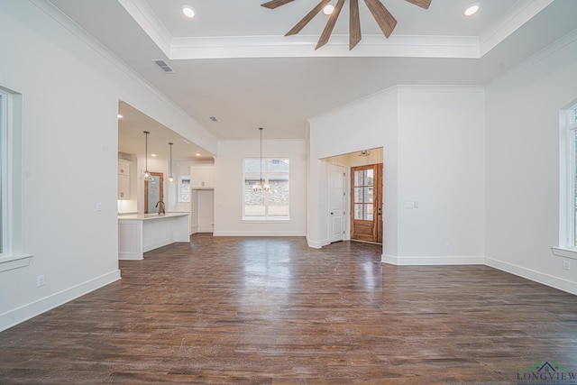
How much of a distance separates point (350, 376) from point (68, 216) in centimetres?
356

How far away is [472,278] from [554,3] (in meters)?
3.71

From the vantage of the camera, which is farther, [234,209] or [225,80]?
[234,209]

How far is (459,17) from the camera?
3.15 metres

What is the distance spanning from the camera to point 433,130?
14.8ft

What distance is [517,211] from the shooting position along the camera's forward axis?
151 inches

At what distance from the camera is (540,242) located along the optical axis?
3.47 meters

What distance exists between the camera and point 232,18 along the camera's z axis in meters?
3.14

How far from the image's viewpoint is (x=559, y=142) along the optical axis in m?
3.27

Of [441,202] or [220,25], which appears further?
[441,202]

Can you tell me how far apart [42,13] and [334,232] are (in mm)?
6739

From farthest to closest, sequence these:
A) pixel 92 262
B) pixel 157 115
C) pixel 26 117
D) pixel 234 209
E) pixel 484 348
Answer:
pixel 234 209 > pixel 157 115 > pixel 92 262 > pixel 26 117 > pixel 484 348

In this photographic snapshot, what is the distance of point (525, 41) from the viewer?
322 cm

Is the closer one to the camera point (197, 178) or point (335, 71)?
point (335, 71)

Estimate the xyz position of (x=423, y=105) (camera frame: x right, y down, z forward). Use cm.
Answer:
(267, -173, 452)

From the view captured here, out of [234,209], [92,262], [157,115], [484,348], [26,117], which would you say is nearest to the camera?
[484,348]

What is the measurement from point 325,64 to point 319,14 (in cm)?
71

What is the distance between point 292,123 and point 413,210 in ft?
12.8

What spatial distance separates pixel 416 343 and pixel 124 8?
4.64m

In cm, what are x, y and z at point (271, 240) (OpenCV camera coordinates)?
(-53, 152, 725)

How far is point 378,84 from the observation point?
439 cm

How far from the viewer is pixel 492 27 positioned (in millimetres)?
3283

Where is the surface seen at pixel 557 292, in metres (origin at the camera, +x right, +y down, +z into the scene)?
(3.65, 1.36, 3.10)
